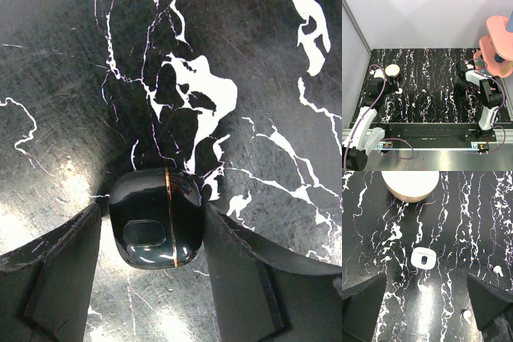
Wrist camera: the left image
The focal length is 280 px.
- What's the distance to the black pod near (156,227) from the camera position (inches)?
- The depth is 5.0 in.
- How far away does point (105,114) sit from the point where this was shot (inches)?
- It's about 5.3 in away.
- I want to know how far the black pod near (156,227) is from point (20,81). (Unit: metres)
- It's about 0.094 m.
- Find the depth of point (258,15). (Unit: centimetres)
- The depth is 12.6 cm.
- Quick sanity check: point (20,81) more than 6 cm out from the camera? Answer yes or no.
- yes
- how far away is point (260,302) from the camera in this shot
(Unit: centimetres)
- 6.7 cm, roughly.
